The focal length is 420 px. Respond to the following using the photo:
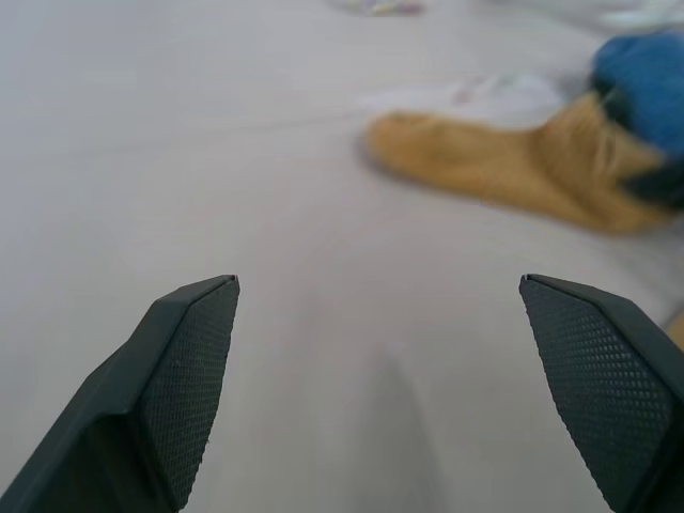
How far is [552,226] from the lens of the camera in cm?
22.3

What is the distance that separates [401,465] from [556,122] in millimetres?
216

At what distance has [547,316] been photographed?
0.300ft

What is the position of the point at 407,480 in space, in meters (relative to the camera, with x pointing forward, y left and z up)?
(0.124, -0.020, -0.065)

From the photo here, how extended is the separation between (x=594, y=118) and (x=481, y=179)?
0.078 meters

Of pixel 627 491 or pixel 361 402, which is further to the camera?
pixel 361 402

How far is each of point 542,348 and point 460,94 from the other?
0.311 m

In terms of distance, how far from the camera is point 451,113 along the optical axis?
1.060 ft

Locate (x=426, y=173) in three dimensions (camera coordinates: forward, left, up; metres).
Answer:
(0.241, -0.049, 0.050)

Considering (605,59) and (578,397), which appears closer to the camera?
(578,397)

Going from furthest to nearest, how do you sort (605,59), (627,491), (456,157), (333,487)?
(605,59), (456,157), (333,487), (627,491)

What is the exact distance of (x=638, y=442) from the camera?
63mm

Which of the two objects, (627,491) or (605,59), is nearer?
(627,491)

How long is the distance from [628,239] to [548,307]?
170 mm

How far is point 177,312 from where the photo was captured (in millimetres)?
73

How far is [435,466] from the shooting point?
0.126 m

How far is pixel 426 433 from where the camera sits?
134 millimetres

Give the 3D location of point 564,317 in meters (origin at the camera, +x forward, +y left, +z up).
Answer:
(0.084, -0.045, -0.011)

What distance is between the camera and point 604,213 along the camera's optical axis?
0.222 metres

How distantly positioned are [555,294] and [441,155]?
168mm

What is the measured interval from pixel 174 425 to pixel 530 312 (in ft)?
0.263

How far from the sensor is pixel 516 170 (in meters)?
0.239

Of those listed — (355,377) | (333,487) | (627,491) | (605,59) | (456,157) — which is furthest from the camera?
(605,59)
